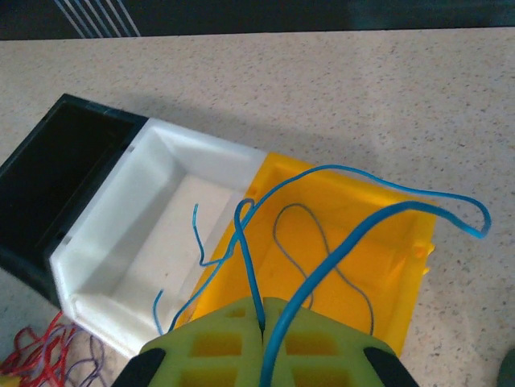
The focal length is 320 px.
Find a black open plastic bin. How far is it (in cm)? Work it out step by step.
Location: (56, 169)
Opposite edges: (12, 274), (92, 102)
Size in the image = √((92 − 12)² + (274 − 102)²) = 190 px
True size ≈ 17.6 cm
Distance = focal length × true size ÷ size in the image = 320 × 17.6 ÷ 190 = 29.6 cm
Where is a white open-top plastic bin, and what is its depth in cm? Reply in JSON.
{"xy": [105, 242], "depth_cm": 27.4}
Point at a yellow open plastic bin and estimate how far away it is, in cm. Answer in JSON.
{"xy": [405, 270], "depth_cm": 18.7}
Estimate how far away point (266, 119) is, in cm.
35.5
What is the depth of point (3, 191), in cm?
29.8
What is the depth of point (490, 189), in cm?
26.8
